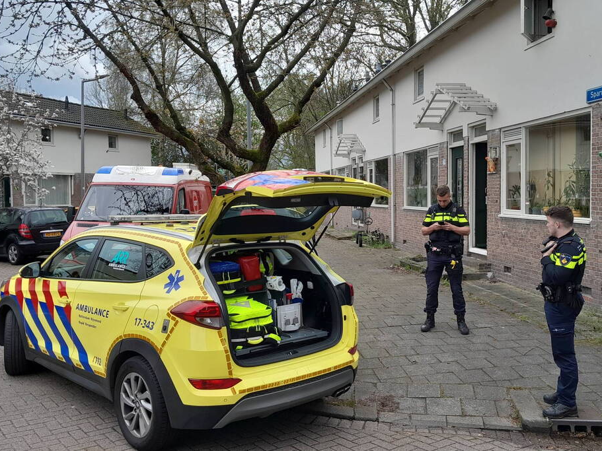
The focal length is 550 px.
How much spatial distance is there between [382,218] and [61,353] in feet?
45.5

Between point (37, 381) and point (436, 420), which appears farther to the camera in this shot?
point (37, 381)

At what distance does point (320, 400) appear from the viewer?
15.7ft

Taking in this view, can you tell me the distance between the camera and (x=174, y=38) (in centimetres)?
1258

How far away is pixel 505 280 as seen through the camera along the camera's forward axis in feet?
32.7

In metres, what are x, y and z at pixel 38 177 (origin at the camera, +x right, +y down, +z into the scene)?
(-11.89, -2.19, 24.88)

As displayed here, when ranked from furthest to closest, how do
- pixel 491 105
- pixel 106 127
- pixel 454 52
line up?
pixel 106 127
pixel 454 52
pixel 491 105

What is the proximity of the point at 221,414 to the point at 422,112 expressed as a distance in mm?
10562

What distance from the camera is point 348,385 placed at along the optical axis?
421 centimetres

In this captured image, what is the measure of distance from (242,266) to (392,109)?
1296 cm

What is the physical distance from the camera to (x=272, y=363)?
3.85 metres

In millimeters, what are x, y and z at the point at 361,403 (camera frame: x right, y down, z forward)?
(525, 1541, 4752)

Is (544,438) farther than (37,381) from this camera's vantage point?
No

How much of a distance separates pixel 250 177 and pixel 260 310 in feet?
3.38

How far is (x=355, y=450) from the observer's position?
3.97 m

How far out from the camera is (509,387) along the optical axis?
5007 millimetres

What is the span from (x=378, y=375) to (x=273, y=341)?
174 cm

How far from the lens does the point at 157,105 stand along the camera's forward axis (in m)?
22.4

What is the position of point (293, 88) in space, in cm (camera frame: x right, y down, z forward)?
(-34, -642, 2581)

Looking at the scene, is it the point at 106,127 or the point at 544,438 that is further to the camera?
the point at 106,127

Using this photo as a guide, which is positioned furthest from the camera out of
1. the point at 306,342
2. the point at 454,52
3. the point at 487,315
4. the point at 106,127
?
the point at 106,127

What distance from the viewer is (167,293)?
148 inches

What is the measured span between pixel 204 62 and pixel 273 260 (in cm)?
1158
